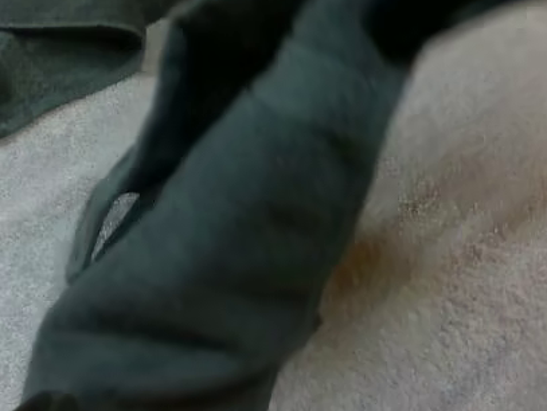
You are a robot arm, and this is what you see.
Point column 38, row 257 is at a depth of forty-five centimetres.
Point column 323, row 238 is at a depth of thirty-one centimetres.
Point column 456, row 89 is at a depth of fifty-seven centimetres.
